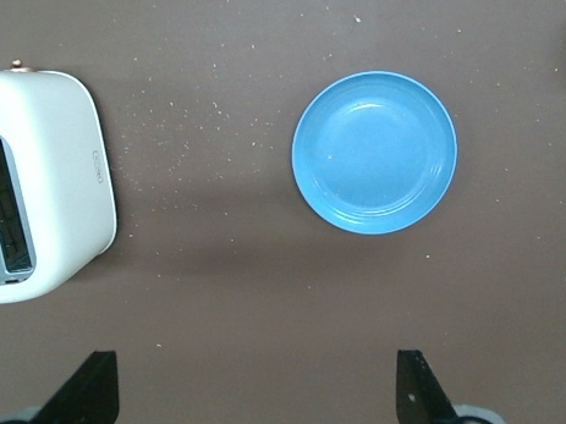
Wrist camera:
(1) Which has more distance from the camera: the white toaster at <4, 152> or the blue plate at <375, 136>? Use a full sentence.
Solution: In terms of distance to the camera, between the blue plate at <375, 136> and the white toaster at <4, 152> the larger belongs to the blue plate.
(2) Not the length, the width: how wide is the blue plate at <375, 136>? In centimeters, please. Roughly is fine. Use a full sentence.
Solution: Width-wise, the blue plate at <375, 136> comes in at 20 cm.
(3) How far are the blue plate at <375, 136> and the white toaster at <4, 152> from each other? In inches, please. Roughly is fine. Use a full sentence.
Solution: The distance of the blue plate at <375, 136> from the white toaster at <4, 152> is about 16 in.
